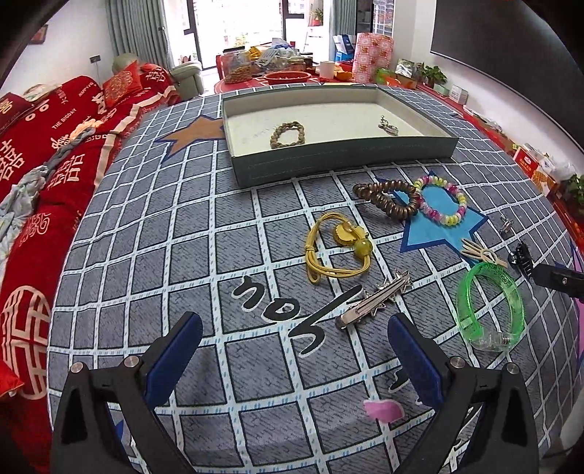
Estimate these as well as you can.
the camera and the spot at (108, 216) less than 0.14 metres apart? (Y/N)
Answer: N
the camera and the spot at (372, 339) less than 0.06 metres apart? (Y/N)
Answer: N
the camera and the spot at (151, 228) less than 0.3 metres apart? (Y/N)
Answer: Y
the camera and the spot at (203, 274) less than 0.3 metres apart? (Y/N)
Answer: Y
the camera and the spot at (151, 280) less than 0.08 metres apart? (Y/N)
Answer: N
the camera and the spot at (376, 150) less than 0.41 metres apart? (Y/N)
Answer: Y
